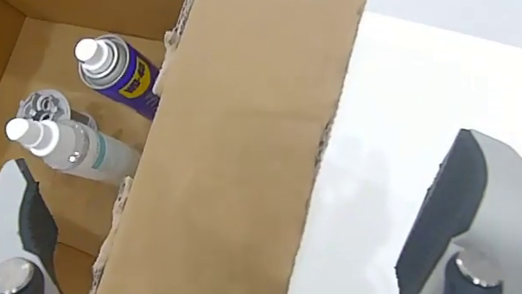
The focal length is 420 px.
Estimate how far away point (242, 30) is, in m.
0.185
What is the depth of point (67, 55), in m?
0.434
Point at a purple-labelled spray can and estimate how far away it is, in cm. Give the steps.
Pixel: (118, 73)
Opposite edges: (106, 96), (132, 46)
Size in the image = sqrt((132 - 106)**2 + (96 - 46)**2) = 56 px
Actual size ~ 4.2 cm
Distance from the camera = focal length * actual size / size in the image = 420 * 4.2 / 56 = 31.5 cm
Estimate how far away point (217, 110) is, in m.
0.183
